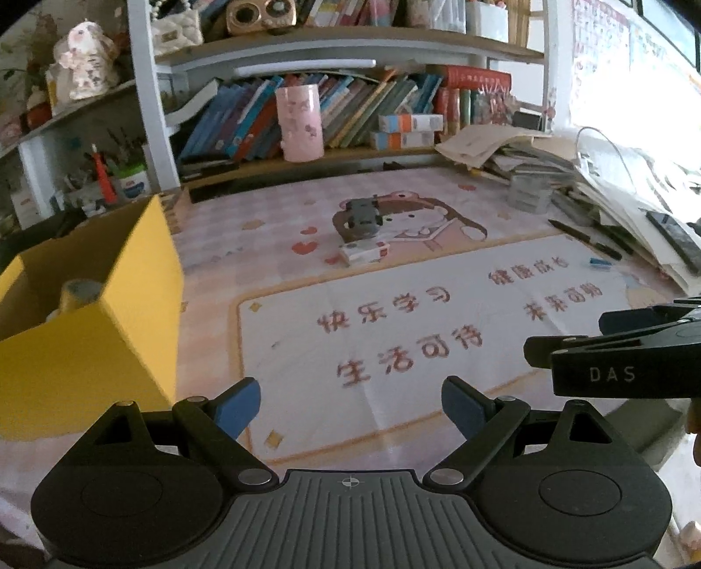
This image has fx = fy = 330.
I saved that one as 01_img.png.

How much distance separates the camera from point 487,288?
317 mm.
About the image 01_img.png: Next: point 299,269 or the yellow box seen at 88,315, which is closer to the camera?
The yellow box seen at 88,315.
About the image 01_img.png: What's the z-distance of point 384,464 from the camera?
187 mm.
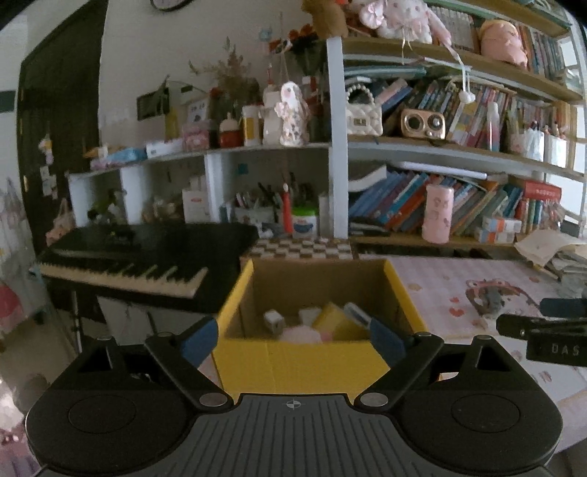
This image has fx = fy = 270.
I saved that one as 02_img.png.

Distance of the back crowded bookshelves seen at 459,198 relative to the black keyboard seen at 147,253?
914 mm.
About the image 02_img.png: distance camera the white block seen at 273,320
423 mm.
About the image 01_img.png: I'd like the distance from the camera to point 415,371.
244 mm.
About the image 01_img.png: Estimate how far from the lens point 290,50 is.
535 mm.
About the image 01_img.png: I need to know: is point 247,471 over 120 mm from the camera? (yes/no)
No.
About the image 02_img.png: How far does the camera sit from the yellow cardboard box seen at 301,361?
254 mm.
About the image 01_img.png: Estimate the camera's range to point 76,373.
161 mm.
